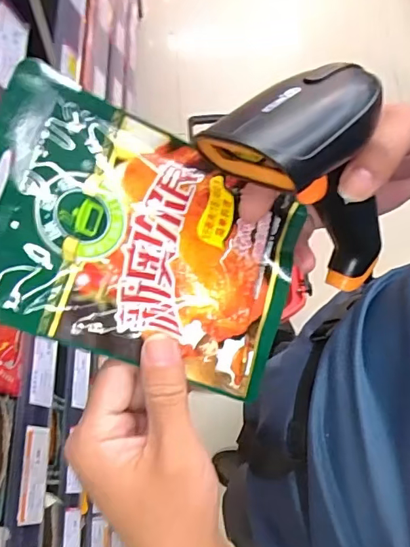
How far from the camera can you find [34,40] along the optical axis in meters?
0.535

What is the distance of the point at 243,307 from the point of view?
0.861 feet

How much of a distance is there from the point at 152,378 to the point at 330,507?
0.544ft

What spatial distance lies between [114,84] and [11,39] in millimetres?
752

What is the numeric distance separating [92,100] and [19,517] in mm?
426

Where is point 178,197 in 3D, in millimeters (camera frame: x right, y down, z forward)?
(-15, -40, 261)

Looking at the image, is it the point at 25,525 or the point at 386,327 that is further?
the point at 25,525

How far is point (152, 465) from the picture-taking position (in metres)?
0.216

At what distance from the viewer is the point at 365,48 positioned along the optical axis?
78.75 inches

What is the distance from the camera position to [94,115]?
256mm

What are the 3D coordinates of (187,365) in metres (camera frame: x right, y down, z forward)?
(-0.009, 0.050, 0.251)

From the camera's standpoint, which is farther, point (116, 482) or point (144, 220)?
point (144, 220)

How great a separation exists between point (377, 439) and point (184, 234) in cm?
15.7

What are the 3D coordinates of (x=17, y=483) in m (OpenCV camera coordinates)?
(-0.196, 0.219, 0.476)

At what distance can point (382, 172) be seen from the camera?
258 mm

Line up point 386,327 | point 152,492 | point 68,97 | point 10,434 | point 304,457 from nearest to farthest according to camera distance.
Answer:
point 152,492, point 68,97, point 386,327, point 304,457, point 10,434

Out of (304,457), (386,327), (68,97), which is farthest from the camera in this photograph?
(304,457)

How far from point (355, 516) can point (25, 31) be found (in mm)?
532

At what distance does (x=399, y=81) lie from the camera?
2.107m

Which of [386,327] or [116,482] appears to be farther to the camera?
[386,327]

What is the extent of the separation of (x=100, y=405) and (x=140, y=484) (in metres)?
0.044

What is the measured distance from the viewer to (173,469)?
215mm

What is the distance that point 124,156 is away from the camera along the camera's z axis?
25.7cm
